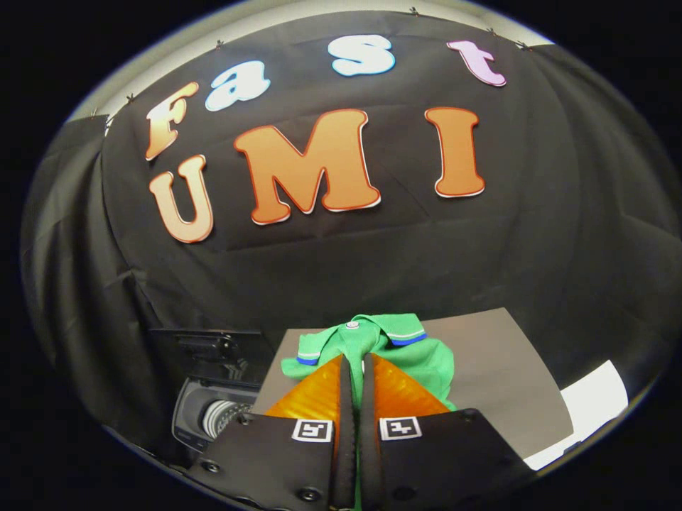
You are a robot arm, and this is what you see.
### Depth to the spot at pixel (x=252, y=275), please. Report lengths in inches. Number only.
28.7

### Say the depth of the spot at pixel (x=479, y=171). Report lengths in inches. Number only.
20.1

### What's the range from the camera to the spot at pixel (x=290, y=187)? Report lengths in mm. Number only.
593

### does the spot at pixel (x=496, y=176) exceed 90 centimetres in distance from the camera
no

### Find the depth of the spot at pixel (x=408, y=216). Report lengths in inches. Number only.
23.4

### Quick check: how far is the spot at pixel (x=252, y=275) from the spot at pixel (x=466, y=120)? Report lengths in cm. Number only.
86.2

